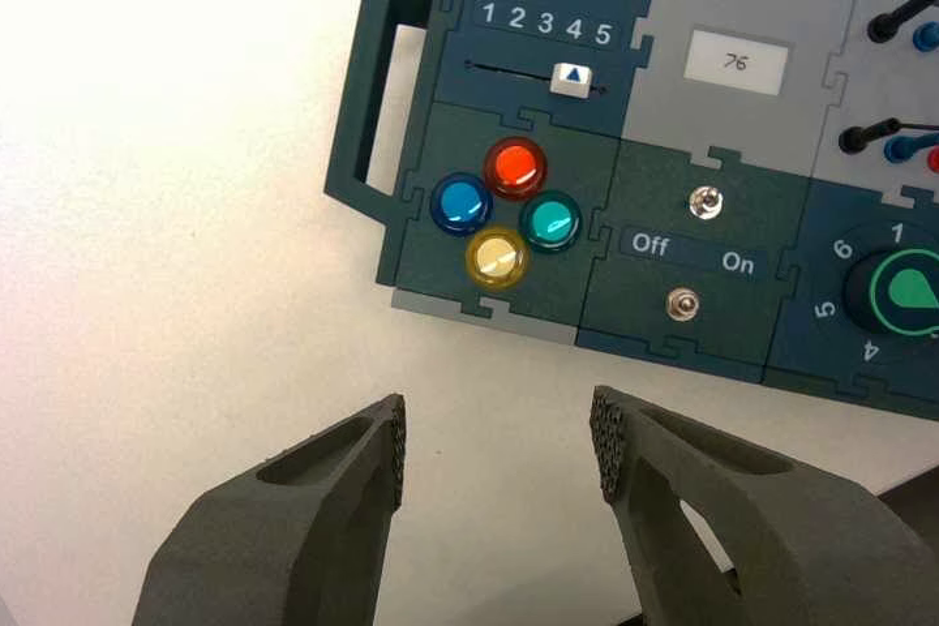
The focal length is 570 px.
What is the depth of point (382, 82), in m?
0.31
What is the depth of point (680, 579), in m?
0.10
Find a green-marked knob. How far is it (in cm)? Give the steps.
Location: (910, 292)
Opposite edges: (917, 336), (926, 249)
Size in pixels = sqrt((926 - 917)^2 + (336 - 249)^2) = 87 px
Actual size: about 4.3 cm
Distance = focal length * actual size / size in pixels = 570 * 4.3 / 87 = 28.2 cm
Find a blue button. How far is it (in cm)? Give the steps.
Location: (459, 206)
Opposite edges: (443, 181), (475, 227)
Size in pixels = sqrt((475 - 443)^2 + (227 - 181)^2) = 56 px
Actual size: about 2.8 cm
Distance = focal length * actual size / size in pixels = 570 * 2.8 / 56 = 28.5 cm
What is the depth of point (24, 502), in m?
0.41
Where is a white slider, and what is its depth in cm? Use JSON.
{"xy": [573, 80], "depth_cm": 27.1}
